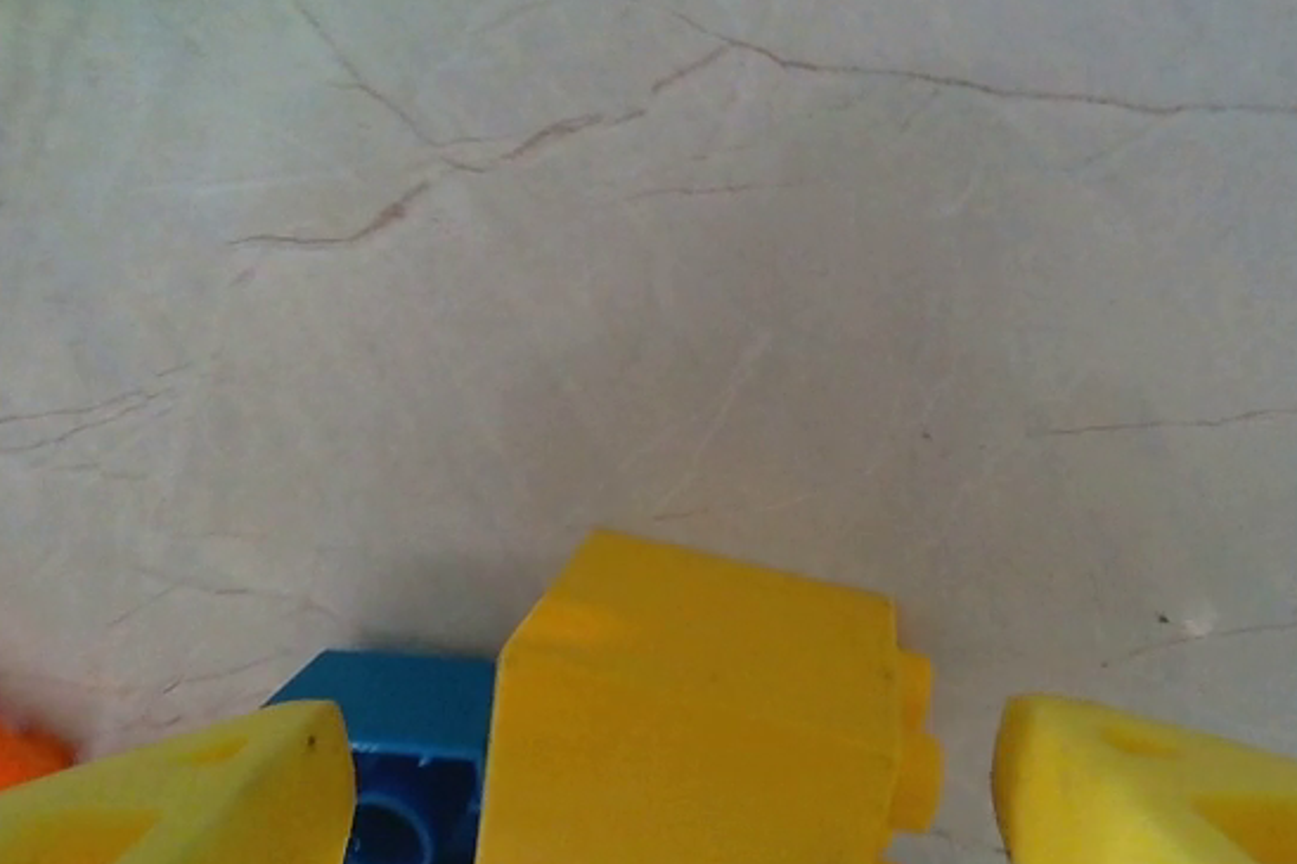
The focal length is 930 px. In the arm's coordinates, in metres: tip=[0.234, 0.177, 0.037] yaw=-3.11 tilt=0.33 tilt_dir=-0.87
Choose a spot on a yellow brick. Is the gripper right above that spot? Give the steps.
Yellow brick: pixel (701, 749)
Spot straight below the gripper: (668, 746)
Gap right in the image ≈ 0.004 m
Gap up in the image ≈ 0.003 m
Image right, in the arm's axes = (cos(yaw), sin(yaw)) = (cos(-3.11), sin(-3.11)) = (-1.000, -0.032)
Image up, in the arm's axes = (-sin(yaw), cos(yaw)) = (0.032, -1.000)
Move = gap right * image right + gap up * image up = 0.004 * (-1.000, -0.032) + 0.003 * (0.032, -1.000) = (-0.004, -0.003) m
Goal = tip + move = (0.234, 0.177) + (-0.004, -0.003) = (0.230, 0.174) m
Length of the move = sqrt((-0.004)^2 + (-0.003)^2) = 0.005 m
Lined up (within 0.02 m)? 0.005 < 0.02, so yes
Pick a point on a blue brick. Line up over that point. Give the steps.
Blue brick: pixel (391, 832)
Spot straight below the gripper: (668, 746)
Gap right in the image ≈ -0.037 m
Gap up in the image ≈ -0.021 m
Image right, in the arm's axes = (cos(yaw), sin(yaw)) = (cos(-3.11), sin(-3.11)) = (-1.000, -0.032)
Image up, in the arm's axes = (-sin(yaw), cos(yaw)) = (0.032, -1.000)
Move = gap right * image right + gap up * image up = -0.037 * (-1.000, -0.032) + (-0.021) * (0.032, -1.000) = (0.036, 0.022) m
Goal = tip + move = (0.234, 0.177) + (0.036, 0.022) = (0.270, 0.199) m
Length of the move = sqrt(0.036^2 + 0.022^2) = 0.042 m
Lined up to begin with (within 0.02 m)? 0.042 >= 0.02, so no
